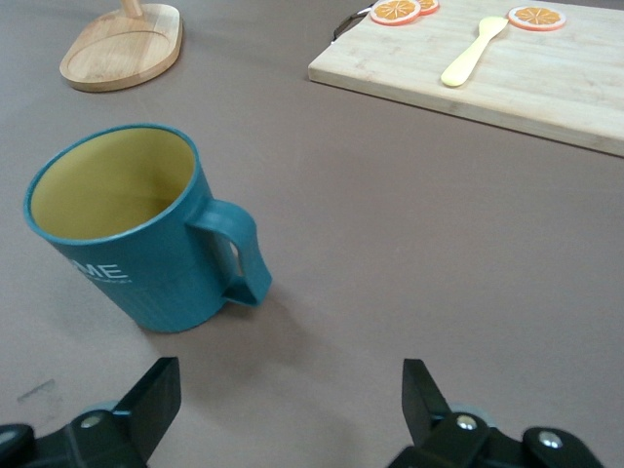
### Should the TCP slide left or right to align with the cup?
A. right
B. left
B

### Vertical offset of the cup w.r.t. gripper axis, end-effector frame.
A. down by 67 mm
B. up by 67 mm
B

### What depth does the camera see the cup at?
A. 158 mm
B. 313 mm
A

